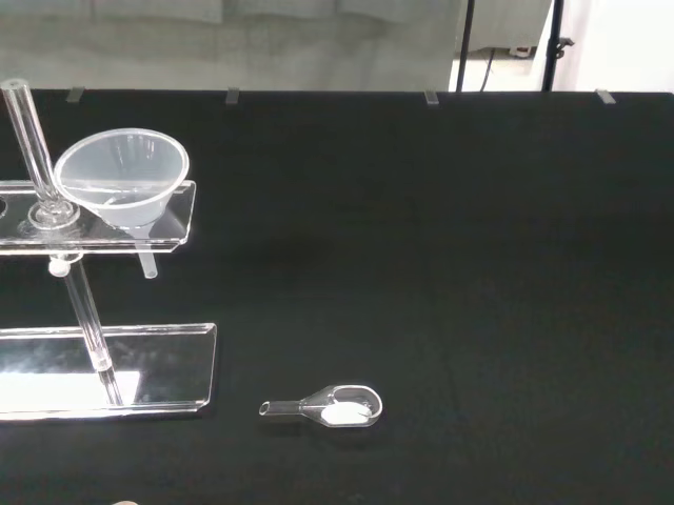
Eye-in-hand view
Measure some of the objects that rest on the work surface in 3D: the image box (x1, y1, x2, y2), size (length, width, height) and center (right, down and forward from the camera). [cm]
1. clear plastic scoop: [259, 385, 382, 427]; [10.5, 2.9, 1.8]; [-1.4, 13.5, 56.4] cm

